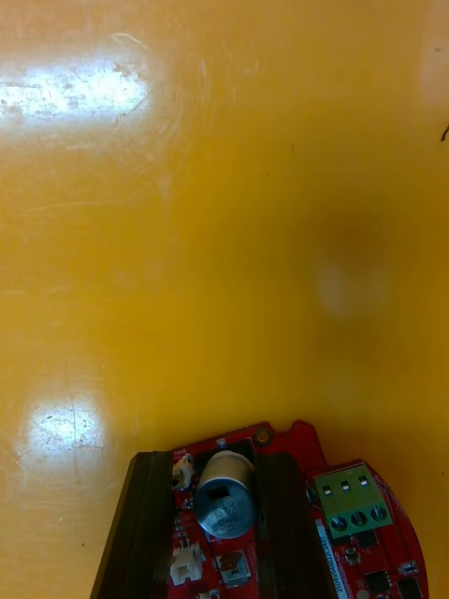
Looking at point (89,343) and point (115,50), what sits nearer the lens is point (115,50).
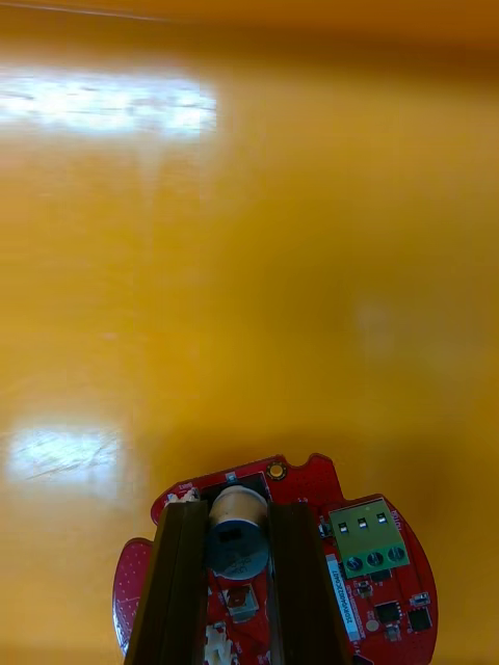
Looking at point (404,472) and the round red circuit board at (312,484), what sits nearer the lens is the round red circuit board at (312,484).
